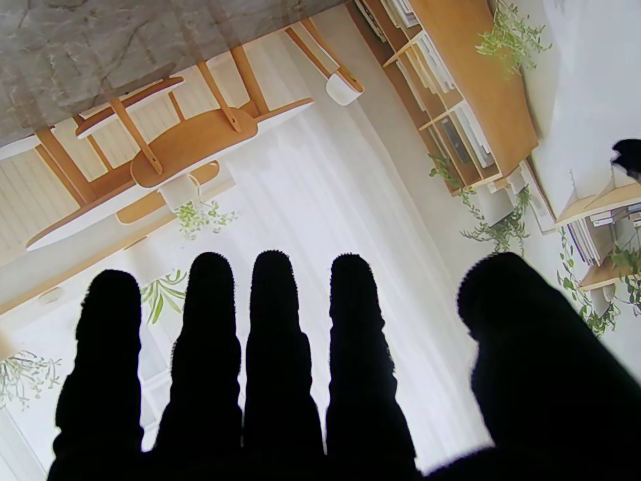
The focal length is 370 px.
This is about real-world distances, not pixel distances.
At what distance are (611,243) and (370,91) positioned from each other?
0.638 metres

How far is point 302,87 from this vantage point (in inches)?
20.79

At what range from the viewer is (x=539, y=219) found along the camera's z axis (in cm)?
68.2

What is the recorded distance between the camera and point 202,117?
47.7 centimetres

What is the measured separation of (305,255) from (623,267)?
744 mm

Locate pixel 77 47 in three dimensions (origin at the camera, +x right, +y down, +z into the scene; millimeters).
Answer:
(-205, -164, 288)

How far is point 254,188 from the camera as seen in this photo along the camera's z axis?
0.486 meters

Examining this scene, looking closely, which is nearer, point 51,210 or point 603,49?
point 51,210

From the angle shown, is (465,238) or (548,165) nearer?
(465,238)

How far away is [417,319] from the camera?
54.8 cm

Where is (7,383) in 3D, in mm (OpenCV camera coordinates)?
(-380, 174, 404)

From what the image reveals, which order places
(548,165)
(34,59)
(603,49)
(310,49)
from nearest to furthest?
(34,59) < (310,49) < (548,165) < (603,49)

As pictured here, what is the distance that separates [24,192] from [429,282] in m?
0.562

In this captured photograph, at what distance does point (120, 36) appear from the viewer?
0.308m

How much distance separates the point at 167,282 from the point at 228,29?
31.8 centimetres

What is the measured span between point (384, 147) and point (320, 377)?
0.343 metres

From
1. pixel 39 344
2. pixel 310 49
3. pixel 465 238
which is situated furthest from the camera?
pixel 465 238

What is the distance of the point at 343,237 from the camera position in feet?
1.706

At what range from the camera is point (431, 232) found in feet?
1.868

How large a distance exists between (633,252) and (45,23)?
1.079 metres

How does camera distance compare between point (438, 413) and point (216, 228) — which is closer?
point (216, 228)

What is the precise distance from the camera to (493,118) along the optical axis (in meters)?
0.638

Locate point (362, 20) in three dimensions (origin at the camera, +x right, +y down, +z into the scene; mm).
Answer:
(63, -339, 570)
